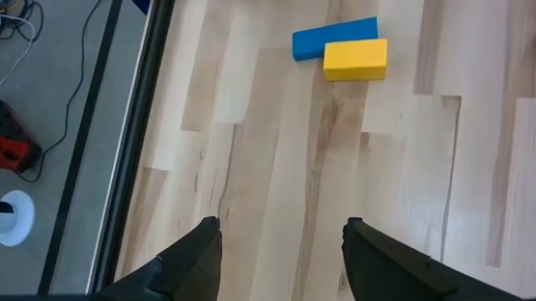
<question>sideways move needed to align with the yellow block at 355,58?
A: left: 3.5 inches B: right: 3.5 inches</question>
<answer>B</answer>
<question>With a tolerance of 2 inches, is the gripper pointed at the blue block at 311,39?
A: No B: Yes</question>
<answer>A</answer>
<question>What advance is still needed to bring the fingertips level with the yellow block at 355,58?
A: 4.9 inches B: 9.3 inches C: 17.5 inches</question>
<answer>B</answer>
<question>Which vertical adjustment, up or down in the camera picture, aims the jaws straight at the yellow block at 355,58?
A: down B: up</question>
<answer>B</answer>
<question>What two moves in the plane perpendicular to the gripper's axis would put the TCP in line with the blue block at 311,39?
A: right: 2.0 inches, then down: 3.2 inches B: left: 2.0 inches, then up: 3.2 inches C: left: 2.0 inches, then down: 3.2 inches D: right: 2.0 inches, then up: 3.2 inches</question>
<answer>D</answer>
